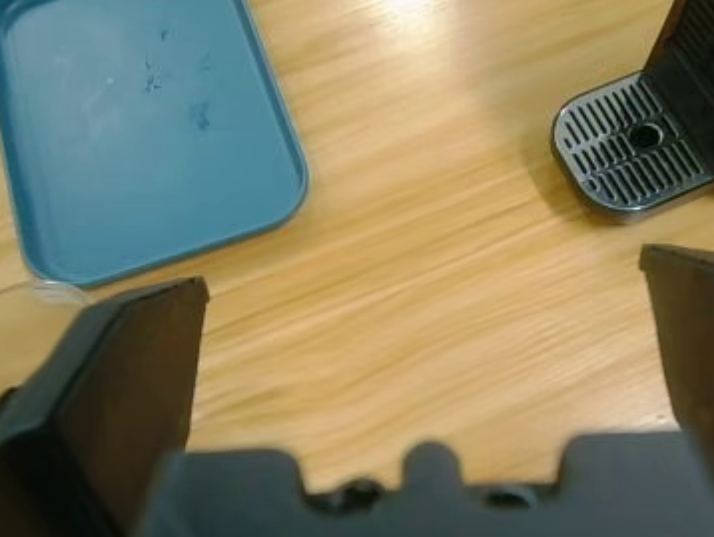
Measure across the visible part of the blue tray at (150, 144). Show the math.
Actual size ~ 17.1 cm
Edges: (3, 148), (268, 66)
Size in the image = sqrt((268 - 3)**2 + (148 - 66)**2) = 277 px
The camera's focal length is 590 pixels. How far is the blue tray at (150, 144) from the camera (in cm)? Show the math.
Distance from the camera = focal length * actual size / size in the image = 590 * 17.1 / 277 = 36.4 cm
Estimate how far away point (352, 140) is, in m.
0.373
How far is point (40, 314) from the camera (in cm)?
26.8
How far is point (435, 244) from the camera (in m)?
0.352
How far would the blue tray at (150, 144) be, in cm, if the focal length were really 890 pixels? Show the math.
Distance from the camera = focal length * actual size / size in the image = 890 * 17.1 / 277 = 54.9 cm
